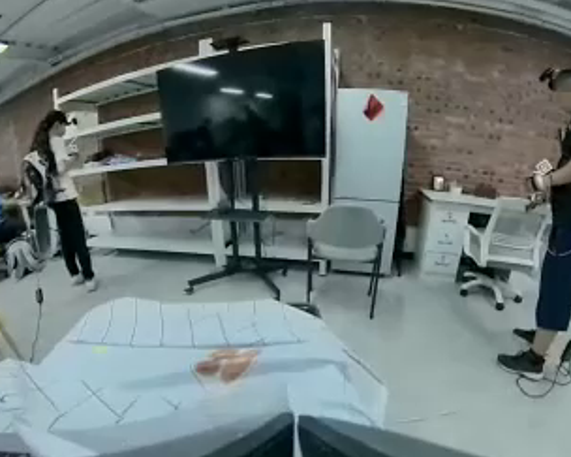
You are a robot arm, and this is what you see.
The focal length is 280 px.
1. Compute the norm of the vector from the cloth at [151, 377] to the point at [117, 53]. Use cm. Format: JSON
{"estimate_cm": 399.9}
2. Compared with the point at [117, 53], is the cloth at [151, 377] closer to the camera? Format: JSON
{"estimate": true}
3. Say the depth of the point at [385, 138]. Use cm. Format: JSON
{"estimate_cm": 208.5}
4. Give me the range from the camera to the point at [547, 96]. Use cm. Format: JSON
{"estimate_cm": 208.5}
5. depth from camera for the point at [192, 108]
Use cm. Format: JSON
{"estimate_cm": 198.6}
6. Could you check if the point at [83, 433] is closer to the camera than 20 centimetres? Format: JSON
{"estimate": false}
